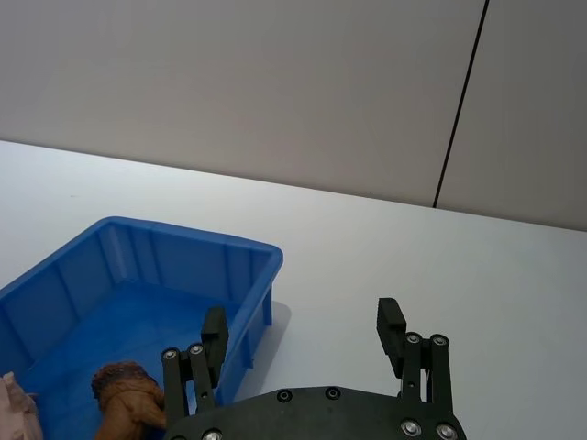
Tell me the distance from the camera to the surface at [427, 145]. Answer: around 47.8 cm
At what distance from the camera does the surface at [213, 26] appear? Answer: around 48.1 cm
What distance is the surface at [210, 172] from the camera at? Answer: around 59.7 cm
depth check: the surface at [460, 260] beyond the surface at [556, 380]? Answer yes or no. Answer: yes
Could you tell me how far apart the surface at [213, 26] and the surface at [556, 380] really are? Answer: around 53.9 cm
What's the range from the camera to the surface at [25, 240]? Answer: around 42.5 cm
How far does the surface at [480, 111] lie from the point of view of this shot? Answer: around 43.9 cm
